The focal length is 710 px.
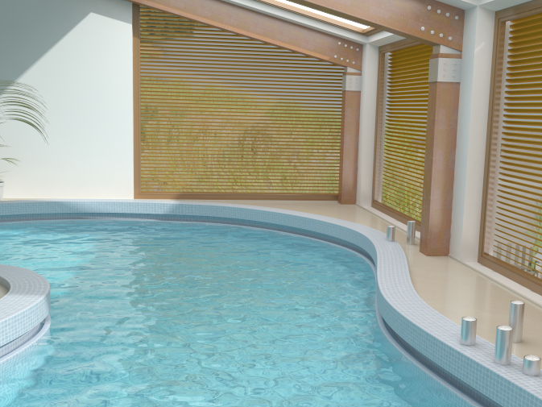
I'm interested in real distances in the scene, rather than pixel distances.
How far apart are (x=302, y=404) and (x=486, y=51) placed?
5228 millimetres

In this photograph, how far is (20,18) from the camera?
516 inches

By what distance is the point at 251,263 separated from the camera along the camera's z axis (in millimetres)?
9587

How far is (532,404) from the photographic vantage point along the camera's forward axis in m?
4.41

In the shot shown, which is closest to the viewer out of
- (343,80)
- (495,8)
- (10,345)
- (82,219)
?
(10,345)

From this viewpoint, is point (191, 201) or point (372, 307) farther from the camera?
point (191, 201)

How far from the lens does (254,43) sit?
14.1 metres

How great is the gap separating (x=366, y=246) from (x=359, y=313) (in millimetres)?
2745

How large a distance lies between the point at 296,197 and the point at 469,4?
6614 millimetres

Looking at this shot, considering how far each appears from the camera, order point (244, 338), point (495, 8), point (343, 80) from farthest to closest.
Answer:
point (343, 80) → point (495, 8) → point (244, 338)

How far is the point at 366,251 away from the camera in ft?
32.6

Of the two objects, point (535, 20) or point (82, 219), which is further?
point (82, 219)

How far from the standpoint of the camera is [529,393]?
4.44m

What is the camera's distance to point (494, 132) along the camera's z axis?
8428mm

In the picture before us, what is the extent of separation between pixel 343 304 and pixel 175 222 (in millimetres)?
5806

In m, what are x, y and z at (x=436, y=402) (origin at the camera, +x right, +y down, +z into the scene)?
(1.20, 1.44, 5.08)

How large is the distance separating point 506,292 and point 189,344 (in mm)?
3311

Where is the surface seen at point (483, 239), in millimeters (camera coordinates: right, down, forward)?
(2590, 442, 8608)

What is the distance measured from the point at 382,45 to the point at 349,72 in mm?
877

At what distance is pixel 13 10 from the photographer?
1308 centimetres

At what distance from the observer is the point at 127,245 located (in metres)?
10.7

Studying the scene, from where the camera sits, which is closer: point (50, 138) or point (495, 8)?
point (495, 8)

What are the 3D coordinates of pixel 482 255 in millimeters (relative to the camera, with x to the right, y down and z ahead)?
(2588, 640, 8628)
